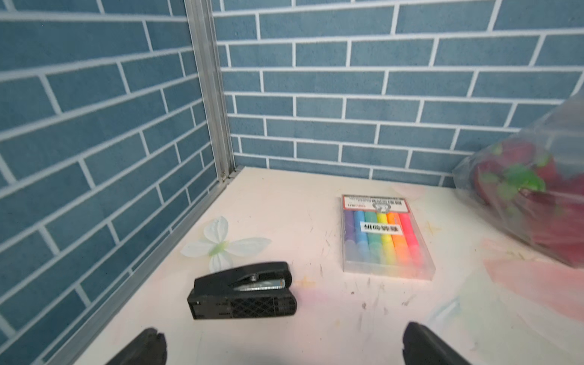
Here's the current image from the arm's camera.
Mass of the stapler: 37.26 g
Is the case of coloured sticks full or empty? It looks full, with a row of coloured sticks side by side.
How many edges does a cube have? A cube has 12 edges.
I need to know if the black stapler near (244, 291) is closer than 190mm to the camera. no
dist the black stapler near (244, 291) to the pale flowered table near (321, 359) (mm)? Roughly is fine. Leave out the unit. 87
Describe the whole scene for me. A pale table with a faded flower and butterfly pattern stands in a corner with blue brick-patterned walls. A black stapler lies on it towards the left, with a clear case of colourful pens or markers further back and a see-through bag holding something red and green on the right. Two dark gripper tips show at the bottom edge.
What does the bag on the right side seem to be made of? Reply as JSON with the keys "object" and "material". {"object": "bag", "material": "clear plastic"}
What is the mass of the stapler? 37.26 g
